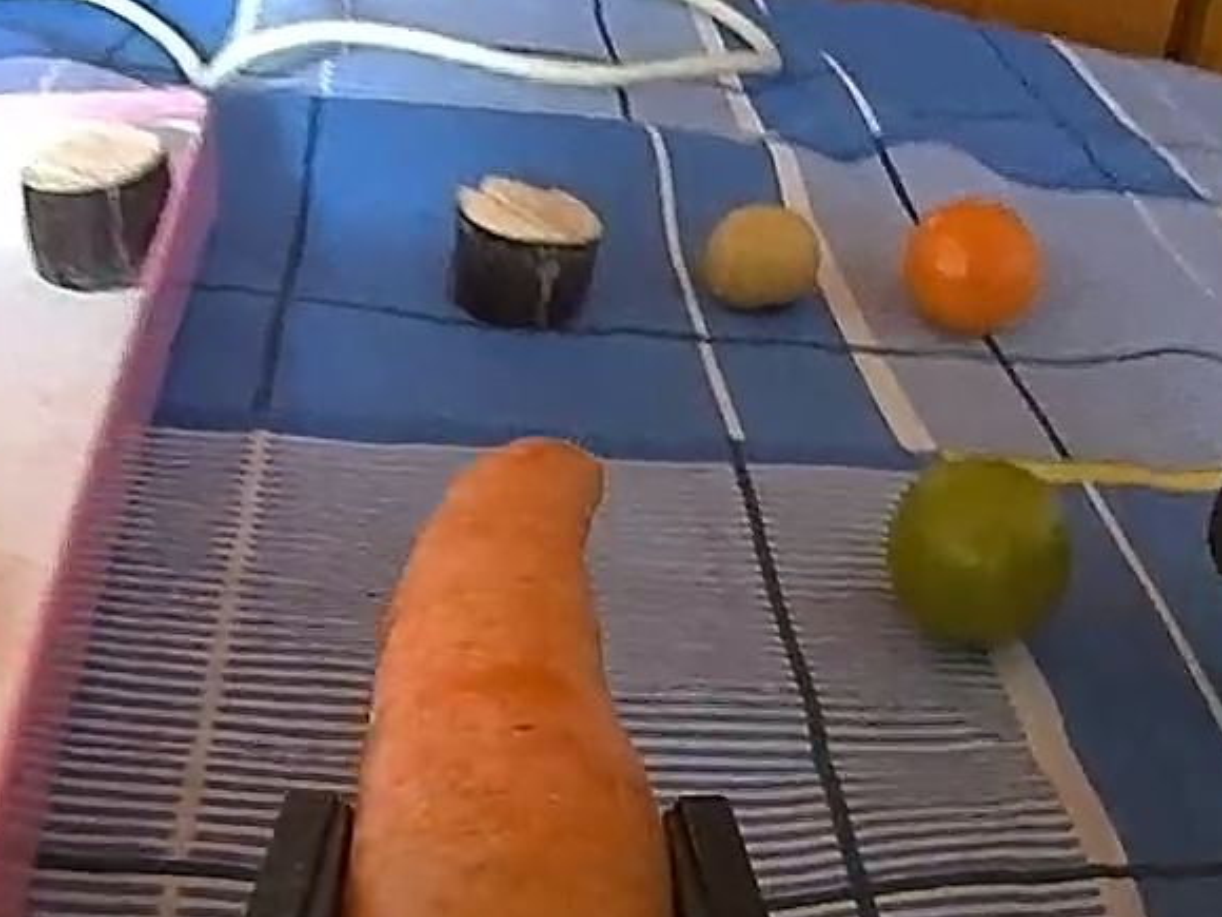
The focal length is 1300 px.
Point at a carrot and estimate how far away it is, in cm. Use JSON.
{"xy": [502, 814], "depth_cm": 10.1}
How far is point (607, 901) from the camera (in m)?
0.097
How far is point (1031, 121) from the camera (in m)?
0.425
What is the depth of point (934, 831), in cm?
18.1
